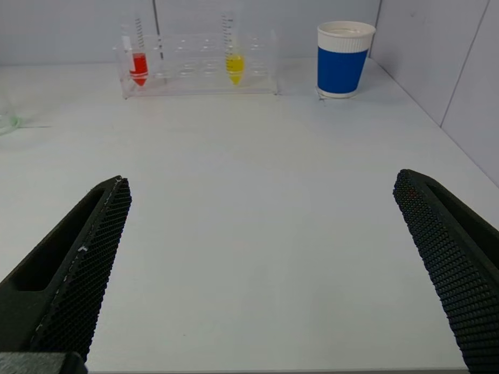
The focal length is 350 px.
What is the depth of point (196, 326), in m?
0.23
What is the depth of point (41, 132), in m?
0.45
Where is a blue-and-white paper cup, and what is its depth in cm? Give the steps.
Pixel: (344, 35)
Edges: (318, 59), (365, 59)
Span in pixels = 365 - 318 = 47 px
True span ~ 6.2 cm
Depth = focal length * true span / span in pixels = 350 * 6.2 / 47 = 46.2 cm
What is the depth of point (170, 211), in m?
0.32
